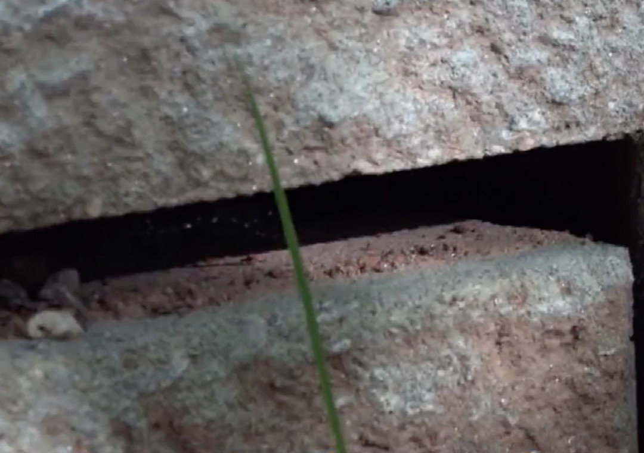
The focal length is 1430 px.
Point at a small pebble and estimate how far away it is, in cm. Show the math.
Location: (53, 325)
Endpoints: (27, 324), (81, 326)
Apparent span = √((81 - 27)² + (326 - 324)²) = 54 px
Physical span ≈ 1.0 cm
Depth = focal length × physical span / apparent span = 1430 × 1.0 / 54 = 26.5 cm
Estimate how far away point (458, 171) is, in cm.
30.1
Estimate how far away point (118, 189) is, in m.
0.258
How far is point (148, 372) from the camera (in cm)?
25.8
